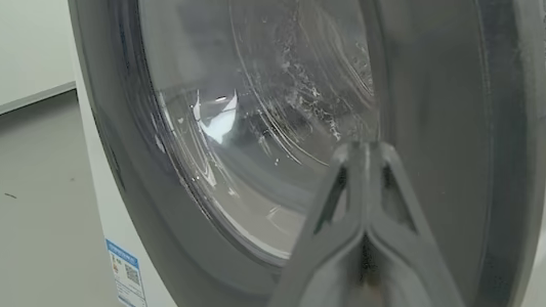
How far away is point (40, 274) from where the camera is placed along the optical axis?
811mm

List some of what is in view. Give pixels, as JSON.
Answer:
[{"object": "door", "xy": [448, 51]}]

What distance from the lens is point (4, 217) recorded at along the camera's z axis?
3.023 feet

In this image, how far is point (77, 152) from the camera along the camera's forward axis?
1103mm

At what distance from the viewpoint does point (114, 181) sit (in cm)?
58.4

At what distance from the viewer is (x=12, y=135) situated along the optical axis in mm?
1149

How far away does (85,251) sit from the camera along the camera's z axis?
2.806 feet

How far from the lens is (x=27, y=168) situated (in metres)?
1.05

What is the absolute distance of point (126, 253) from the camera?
2.064ft
